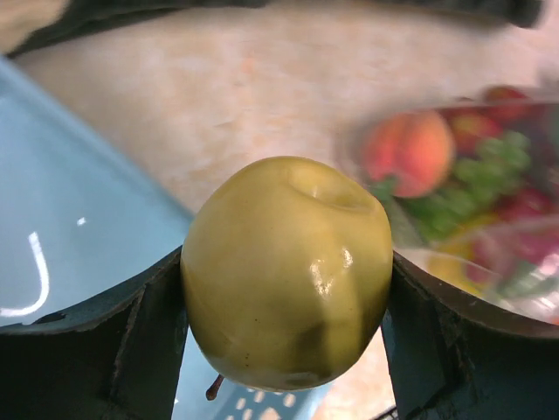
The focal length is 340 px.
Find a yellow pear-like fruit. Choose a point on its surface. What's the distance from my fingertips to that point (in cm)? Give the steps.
Where the fingertips would meet: at (286, 254), depth ≈ 14.9 cm
Yellow pear-like fruit: at (288, 271), depth ≈ 8.9 cm
Forward = object depth - fingertip depth = 8.9 - 14.9 = -6.0 cm
Right of the fingertips ≈ 0.0 cm
Down from the fingertips ≈ -0.3 cm
Straight-line distance = √(forward² + right² + down²) = √((-6.0)² + 0.0² + (-0.3)²) = 6.0 cm
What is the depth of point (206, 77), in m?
0.281
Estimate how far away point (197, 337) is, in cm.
10.6
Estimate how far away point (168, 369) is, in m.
0.110
